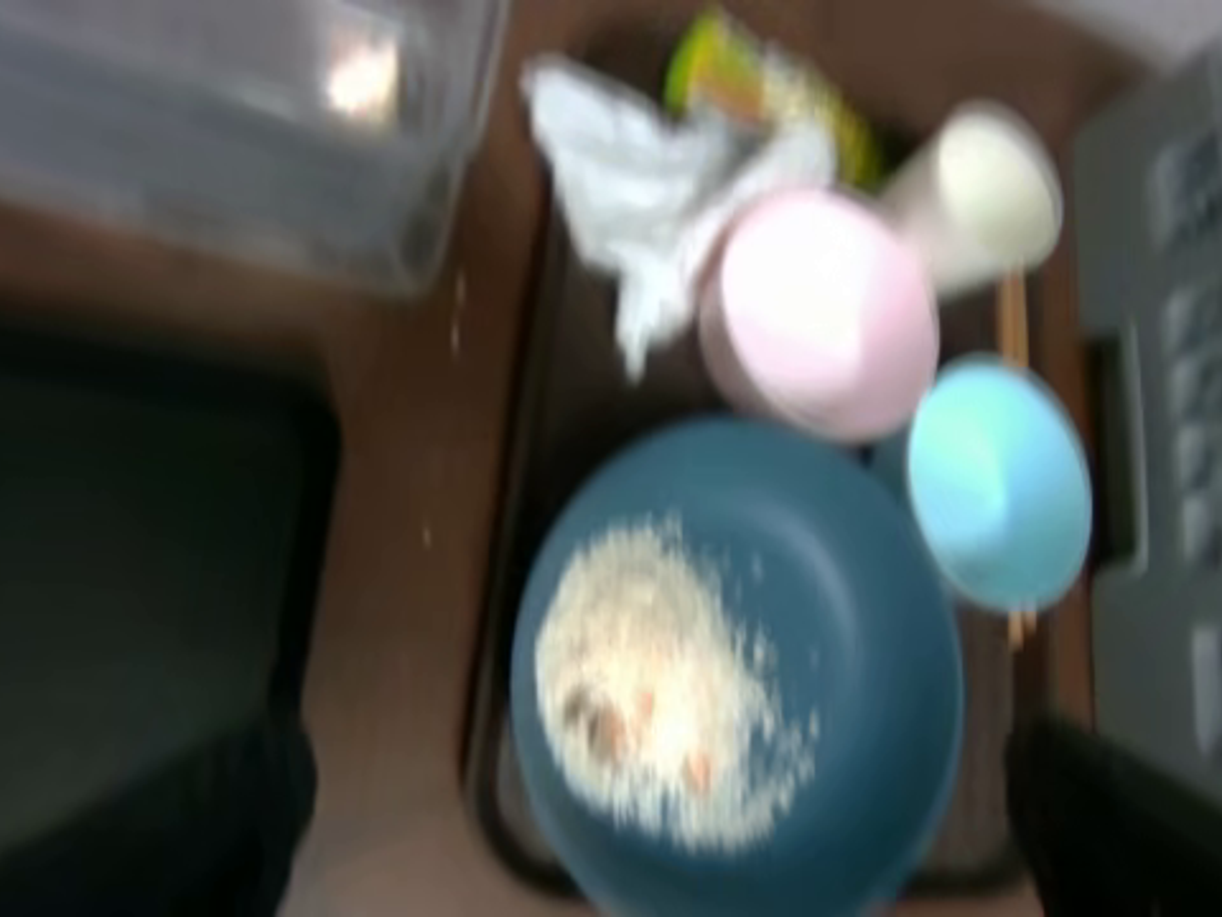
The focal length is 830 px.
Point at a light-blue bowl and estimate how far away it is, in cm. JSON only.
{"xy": [999, 485], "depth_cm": 45.4}
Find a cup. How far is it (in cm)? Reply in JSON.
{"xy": [971, 202], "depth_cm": 41.5}
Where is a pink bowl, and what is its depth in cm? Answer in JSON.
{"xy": [818, 329], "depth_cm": 43.3}
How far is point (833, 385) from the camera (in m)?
0.42
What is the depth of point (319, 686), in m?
0.30
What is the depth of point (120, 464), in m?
0.29
